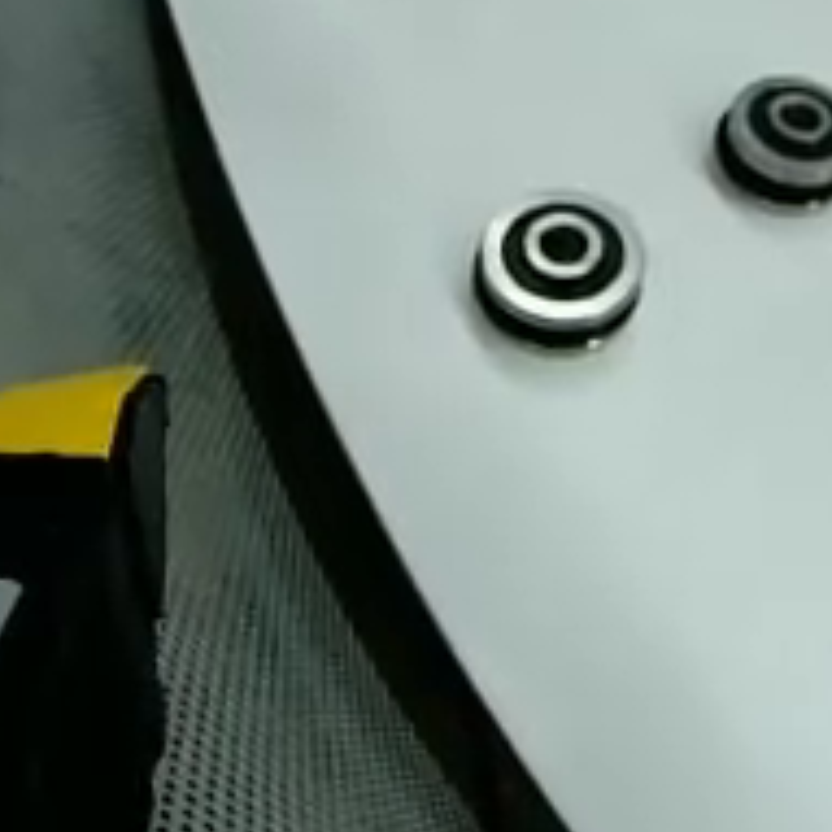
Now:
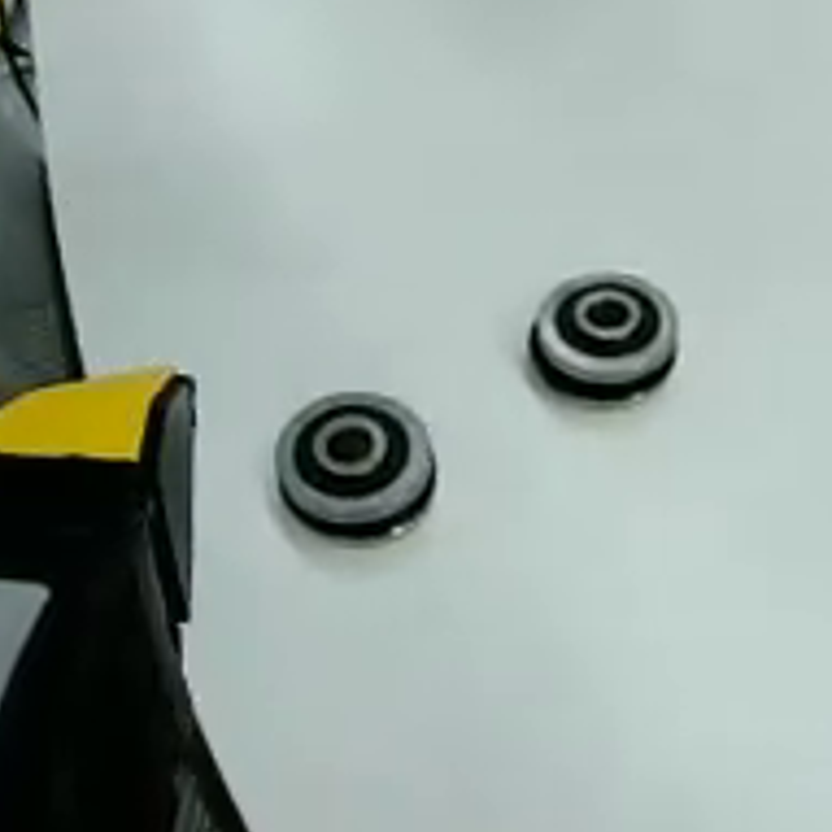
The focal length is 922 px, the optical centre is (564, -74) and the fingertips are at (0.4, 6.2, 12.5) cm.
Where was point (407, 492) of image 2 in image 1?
[610, 300]
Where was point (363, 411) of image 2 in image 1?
[566, 211]
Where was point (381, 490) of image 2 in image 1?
[588, 295]
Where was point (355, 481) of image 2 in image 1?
[559, 283]
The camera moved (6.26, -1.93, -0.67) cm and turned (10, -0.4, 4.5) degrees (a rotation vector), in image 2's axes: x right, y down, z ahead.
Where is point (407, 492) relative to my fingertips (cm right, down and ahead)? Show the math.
In image 1: (610, 300)
Lens distortion: too large to triangulate
Depth by eye ≈ 20.0 cm
Right of the camera ≈ -4.0 cm
Down from the camera ≈ 14.4 cm
Offset = (right, down, depth) − fingertips = (-4.0, 14.4, 20.0) − (0.4, 6.2, 12.5) = (-4.4, 8.2, 7.5) cm
Would the fingertips close on that exact spot? no
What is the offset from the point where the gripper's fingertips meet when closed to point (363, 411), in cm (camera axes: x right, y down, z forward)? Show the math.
In image 1: (566, 211)
Lens distortion: too large to triangulate
Depth by eye ≈ 22.1 cm
Right of the camera ≈ -5.4 cm
Down from the camera ≈ 13.1 cm
Offset = (right, down, depth) − fingertips = (-5.4, 13.1, 22.1) − (0.4, 6.2, 12.5) = (-5.8, 6.9, 9.6) cm
Would the fingertips close on that exact spot? no
